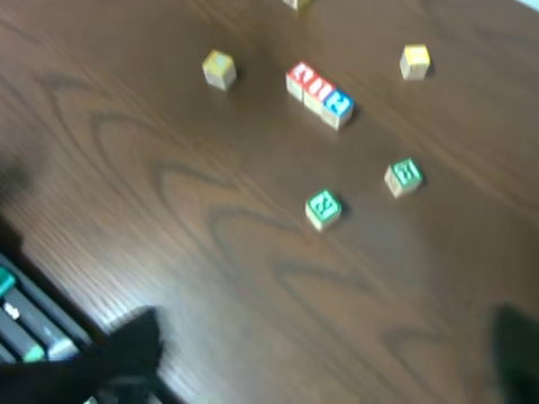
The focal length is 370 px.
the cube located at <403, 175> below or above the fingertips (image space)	above
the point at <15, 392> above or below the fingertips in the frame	below
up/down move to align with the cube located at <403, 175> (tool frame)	down 7.6 centimetres
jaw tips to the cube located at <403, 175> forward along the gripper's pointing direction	31.9 centimetres
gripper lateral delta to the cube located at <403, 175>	right 9.2 centimetres
